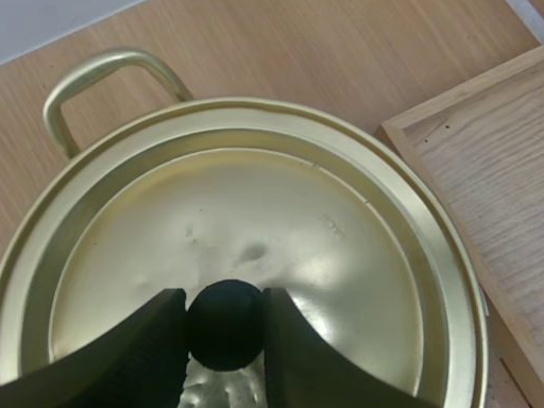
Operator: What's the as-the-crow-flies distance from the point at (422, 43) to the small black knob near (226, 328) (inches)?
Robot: Close to 8.4 inches.
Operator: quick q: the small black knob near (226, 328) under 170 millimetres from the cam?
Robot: Yes.
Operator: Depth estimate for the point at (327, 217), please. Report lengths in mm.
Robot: The camera is 153 millimetres from the point at (327, 217).
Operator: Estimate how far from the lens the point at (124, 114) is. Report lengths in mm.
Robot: Roughly 240 millimetres.
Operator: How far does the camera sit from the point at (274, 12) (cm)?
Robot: Roughly 25.6 centimetres.
